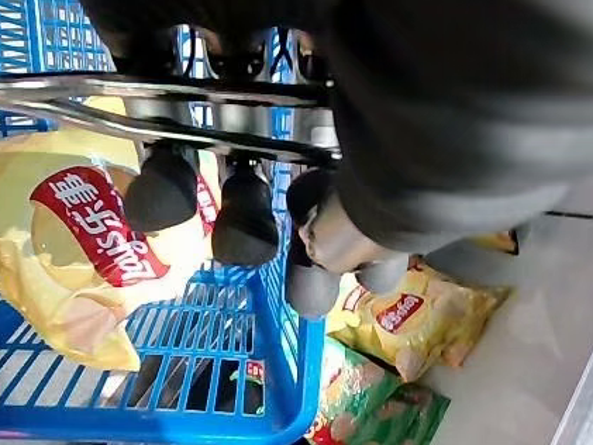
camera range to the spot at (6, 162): 19 cm
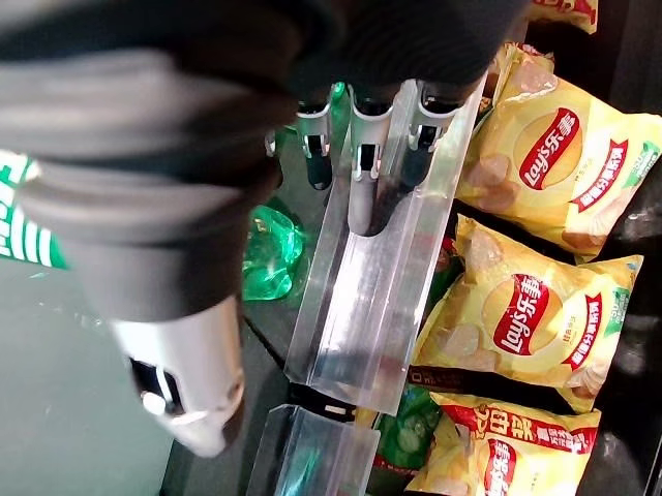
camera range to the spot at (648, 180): 33 cm
